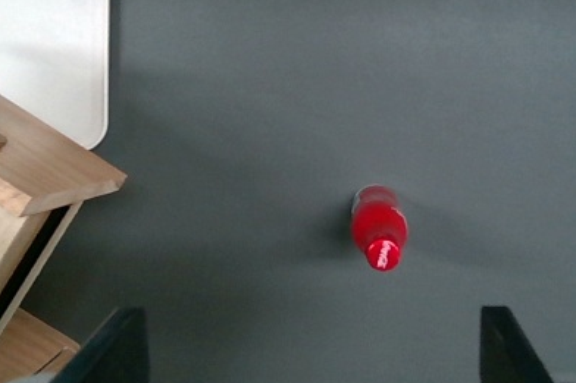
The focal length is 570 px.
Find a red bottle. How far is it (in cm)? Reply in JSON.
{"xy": [376, 226], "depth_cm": 48.1}
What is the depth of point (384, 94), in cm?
62.8
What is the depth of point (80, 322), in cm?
64.6
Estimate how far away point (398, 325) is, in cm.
64.4
